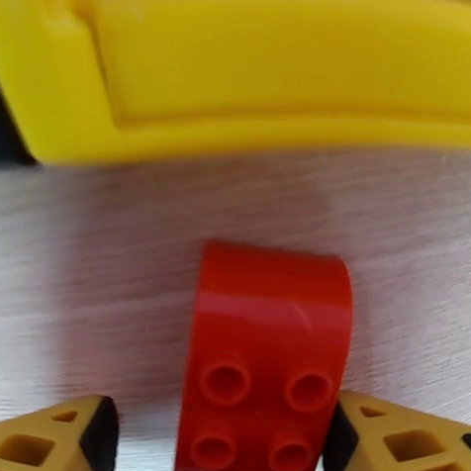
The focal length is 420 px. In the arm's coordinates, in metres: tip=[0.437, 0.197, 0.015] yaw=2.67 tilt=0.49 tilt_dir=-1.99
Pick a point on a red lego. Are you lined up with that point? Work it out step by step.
Red lego: pixel (264, 362)
Spot straight below the gripper: (221, 415)
Gap right in the picture ≈ 0.008 m
Gap up in the picture ≈ 0.020 m
Picture right, in the arm's axes = (cos(yaw), sin(yaw)) = (cos(2.67), sin(2.67)) = (-0.891, 0.454)
Picture up, in the arm's axes = (-sin(yaw), cos(yaw)) = (-0.454, -0.891)
Move = gap right × picture right + gap up × picture up = 0.008 × (-0.891, 0.454) + 0.020 × (-0.454, -0.891) = (-0.016, -0.014) m
New position = tip + move = (0.437, 0.197) + (-0.016, -0.014) = (0.421, 0.183) m
Distance to move = √((-0.016)² + (-0.014)²) = 0.021 m
Lined up (within 0.02 m)? 0.021 ≥ 0.02, so no
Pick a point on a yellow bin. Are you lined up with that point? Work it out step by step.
Yellow bin: pixel (320, 65)
Spot straight below the gripper: (221, 415)
Gap right in the picture ≈ 0.012 m
Gap up in the picture ≈ 0.066 m
Picture right, in the arm's axes = (cos(yaw), sin(yaw)) = (cos(2.67), sin(2.67)) = (-0.891, 0.454)
Picture up, in the arm's axes = (-sin(yaw), cos(yaw)) = (-0.454, -0.891)
Move = gap right × picture right + gap up × picture up = 0.012 × (-0.891, 0.454) + 0.066 × (-0.454, -0.891) = (-0.041, -0.053) m
New position = tip + move = (0.437, 0.197) + (-0.041, -0.053) = (0.396, 0.144) m
Distance to move = √((-0.041)² + (-0.053)²) = 0.067 m
Lined up (within 0.02 m)? 0.067 ≥ 0.02, so no
